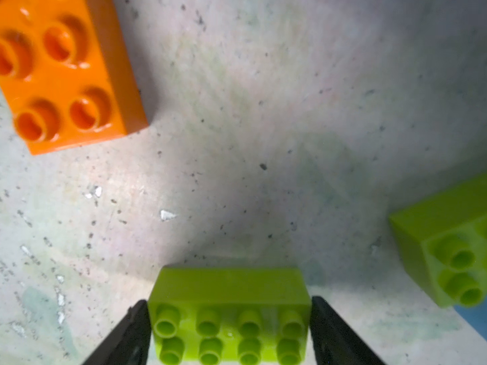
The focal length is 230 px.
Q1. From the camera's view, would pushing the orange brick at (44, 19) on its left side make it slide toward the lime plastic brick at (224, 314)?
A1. yes

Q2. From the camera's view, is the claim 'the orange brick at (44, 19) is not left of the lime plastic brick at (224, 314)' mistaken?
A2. yes

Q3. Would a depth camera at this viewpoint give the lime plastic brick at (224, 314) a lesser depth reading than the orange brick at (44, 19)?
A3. no

